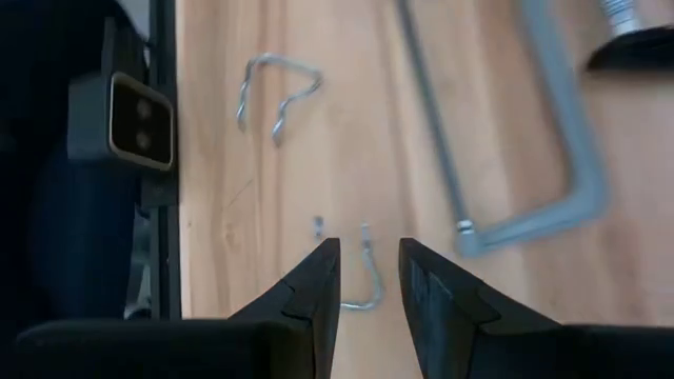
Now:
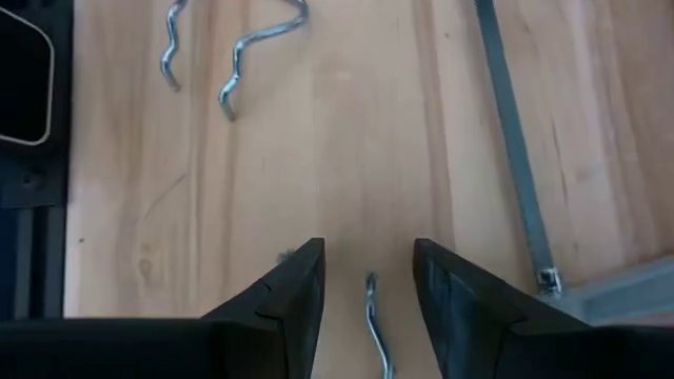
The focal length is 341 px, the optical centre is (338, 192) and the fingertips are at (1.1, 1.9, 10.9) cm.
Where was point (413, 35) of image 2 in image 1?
[384, 91]
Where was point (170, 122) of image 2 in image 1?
[240, 150]
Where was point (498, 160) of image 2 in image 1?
[437, 162]
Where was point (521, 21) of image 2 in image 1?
[444, 75]
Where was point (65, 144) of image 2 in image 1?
[176, 165]
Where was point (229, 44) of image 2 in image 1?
[274, 103]
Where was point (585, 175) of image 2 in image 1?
[486, 166]
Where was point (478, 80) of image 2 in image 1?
[423, 114]
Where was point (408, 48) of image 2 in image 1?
[381, 99]
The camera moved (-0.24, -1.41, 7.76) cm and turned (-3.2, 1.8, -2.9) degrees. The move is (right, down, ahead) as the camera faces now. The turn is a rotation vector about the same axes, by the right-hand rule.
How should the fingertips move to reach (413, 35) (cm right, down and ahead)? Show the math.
In image 1: (384, 91)
Lens distortion: small
Corrected for the turn = (384, 91) rotated by (3.2, -1.8, 2.9) degrees = (379, 73)
Parallax in y = 73 - 35 = 38 px
Pixels from centre = 73 - 192 = -119 px
Depth = (focal length * move down - pixels from centre * move ahead) / parallax = (341 * (-1.41) - (-119) * 7.76) / 38 = (-480.81 - (-923.44)) / 38 = 442.63 / 38 = 11.6 cm
Right of the camera = (x - centre x) * depth / focal length = (413 - 338) * 11.6 / 341 = 2.6 cm
Down from the camera = (y - centre y) * depth / focal length = (35 - 192) * 11.6 / 341 = -5.3 cm
Offset = (right, down, depth) - fingertips = (2.6, -5.3, 11.6) - (1.1, 1.9, 10.9) = (1.5, -7.2, 0.7) cm
Is that point where the fingertips would close? no
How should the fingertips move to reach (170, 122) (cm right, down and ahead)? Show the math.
In image 1: (240, 150)
Lens distortion: small
Corrected for the turn = (240, 150) rotated by (3.2, -1.8, 2.9) degrees = (230, 125)
Parallax in x = 230 - 170 = 60 px
Pixels from centre = 230 - 338 = -108 px
Depth = (focal length * move right - pixels from centre * move ahead) / parallax = (341 * (-0.24) - (-108) * 7.76) / 60 = (-81.84 - (-838.08)) / 60 = 756.24 / 60 = 12.6 cm
Right of the camera = (x - centre x) * depth / focal length = (170 - 338) * 12.6 / 341 = -6.2 cm
Down from the camera = (y - centre y) * depth / focal length = (122 - 192) * 12.6 / 341 = -2.6 cm
Offset = (right, down, depth) - fingertips = (-6.2, -2.6, 12.6) - (1.1, 1.9, 10.9) = (-7.3, -4.5, 1.7) cm
Is that point where the fingertips would close? no
